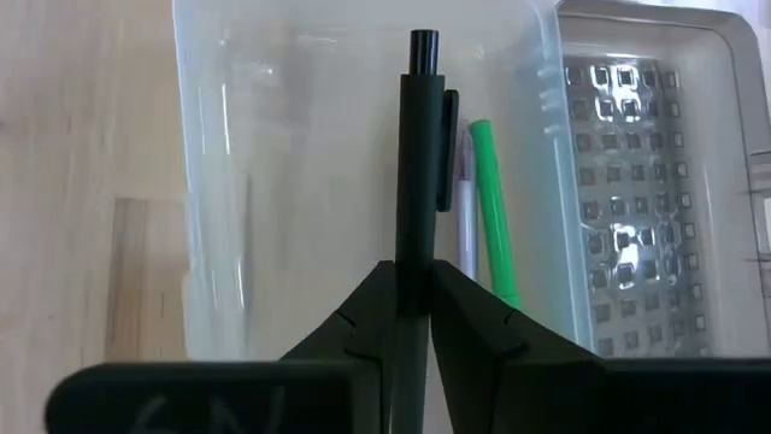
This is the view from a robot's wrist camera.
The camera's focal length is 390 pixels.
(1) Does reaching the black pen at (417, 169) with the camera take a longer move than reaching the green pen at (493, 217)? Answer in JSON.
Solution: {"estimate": "no"}
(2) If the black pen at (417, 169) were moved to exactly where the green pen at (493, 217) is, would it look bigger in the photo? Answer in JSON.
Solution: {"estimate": "no"}
